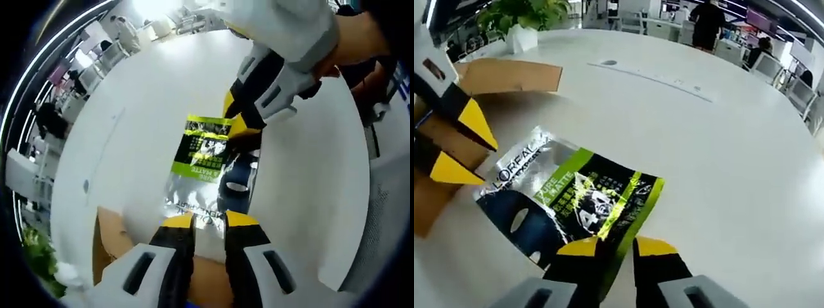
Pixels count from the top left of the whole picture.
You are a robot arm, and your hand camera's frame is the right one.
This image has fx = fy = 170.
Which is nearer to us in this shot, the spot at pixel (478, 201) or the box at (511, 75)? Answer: the spot at pixel (478, 201)
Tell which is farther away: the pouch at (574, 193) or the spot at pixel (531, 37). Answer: the spot at pixel (531, 37)
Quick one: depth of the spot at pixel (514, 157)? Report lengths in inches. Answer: ~6.6 in
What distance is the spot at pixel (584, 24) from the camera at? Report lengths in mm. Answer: ~4012 mm
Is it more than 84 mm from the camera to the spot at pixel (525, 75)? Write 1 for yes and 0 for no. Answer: 1
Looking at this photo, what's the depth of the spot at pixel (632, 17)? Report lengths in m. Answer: ~2.321 m
